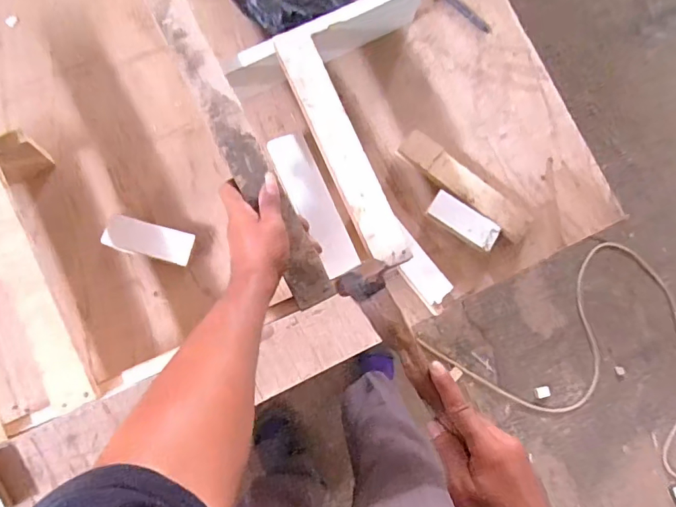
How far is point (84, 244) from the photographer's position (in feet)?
1.977

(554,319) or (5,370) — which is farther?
(554,319)

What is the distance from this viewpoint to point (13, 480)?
20.87 inches

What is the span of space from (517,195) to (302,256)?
328 mm

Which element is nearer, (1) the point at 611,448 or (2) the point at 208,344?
(2) the point at 208,344

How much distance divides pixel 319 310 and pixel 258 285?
0.553 ft

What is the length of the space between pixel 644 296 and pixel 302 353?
1224 millimetres

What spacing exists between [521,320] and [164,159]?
1.152 m

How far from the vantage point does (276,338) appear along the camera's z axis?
60.1 cm

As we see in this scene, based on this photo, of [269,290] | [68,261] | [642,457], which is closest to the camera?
[269,290]

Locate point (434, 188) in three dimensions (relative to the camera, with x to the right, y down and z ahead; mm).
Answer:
(130, -87, 654)

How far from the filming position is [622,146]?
1.713 meters

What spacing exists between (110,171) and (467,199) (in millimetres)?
463

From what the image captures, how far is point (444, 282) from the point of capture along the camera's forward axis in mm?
628

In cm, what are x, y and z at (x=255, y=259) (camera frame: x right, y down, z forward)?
(-8.4, 0.6, 49.1)

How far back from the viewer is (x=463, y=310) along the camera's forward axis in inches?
57.55

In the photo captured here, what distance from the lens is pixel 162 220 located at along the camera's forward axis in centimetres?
61.5

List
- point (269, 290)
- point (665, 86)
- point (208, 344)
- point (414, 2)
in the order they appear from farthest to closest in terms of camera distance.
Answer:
point (665, 86) > point (414, 2) > point (269, 290) > point (208, 344)

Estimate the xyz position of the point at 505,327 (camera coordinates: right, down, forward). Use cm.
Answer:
(49.6, 21.8, 144.1)

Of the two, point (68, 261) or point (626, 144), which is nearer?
point (68, 261)

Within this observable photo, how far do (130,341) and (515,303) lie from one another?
1.143 metres

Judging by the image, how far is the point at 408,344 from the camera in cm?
45.9

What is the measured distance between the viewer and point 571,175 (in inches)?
27.79
